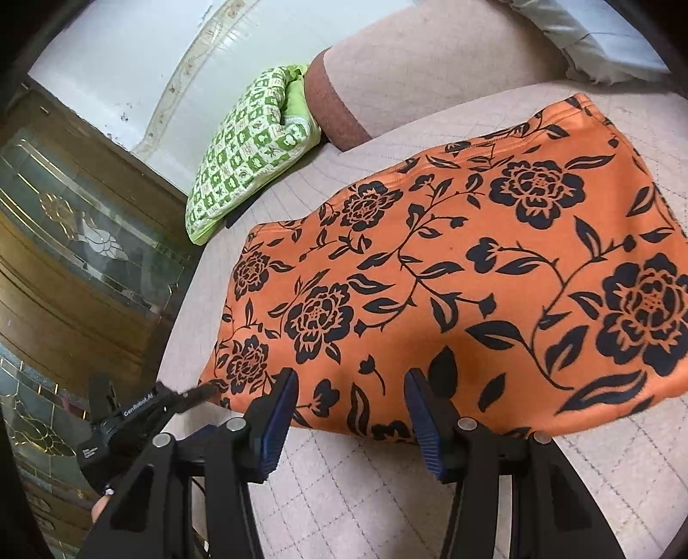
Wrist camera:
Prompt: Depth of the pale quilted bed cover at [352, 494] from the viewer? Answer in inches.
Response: ~5.5 in.

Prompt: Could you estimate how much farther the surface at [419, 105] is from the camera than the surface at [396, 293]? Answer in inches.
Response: ~6.4 in.

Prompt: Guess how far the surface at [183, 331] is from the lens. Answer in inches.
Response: ~21.3 in.

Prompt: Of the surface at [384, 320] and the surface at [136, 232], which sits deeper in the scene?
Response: The surface at [136, 232].

